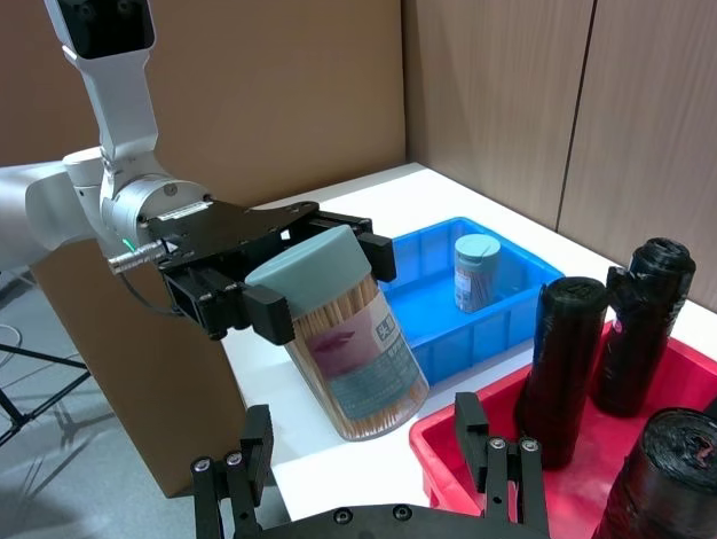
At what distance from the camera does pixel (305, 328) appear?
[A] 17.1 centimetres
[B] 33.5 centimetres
[A]
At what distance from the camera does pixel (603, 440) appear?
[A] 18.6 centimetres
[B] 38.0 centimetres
[B]
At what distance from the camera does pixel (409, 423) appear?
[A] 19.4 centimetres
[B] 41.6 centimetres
[B]
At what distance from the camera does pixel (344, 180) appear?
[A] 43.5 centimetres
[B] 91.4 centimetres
[B]
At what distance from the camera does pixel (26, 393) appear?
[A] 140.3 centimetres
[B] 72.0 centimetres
[A]
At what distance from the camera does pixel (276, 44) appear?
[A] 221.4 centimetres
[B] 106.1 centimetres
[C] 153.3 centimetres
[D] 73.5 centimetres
[D]
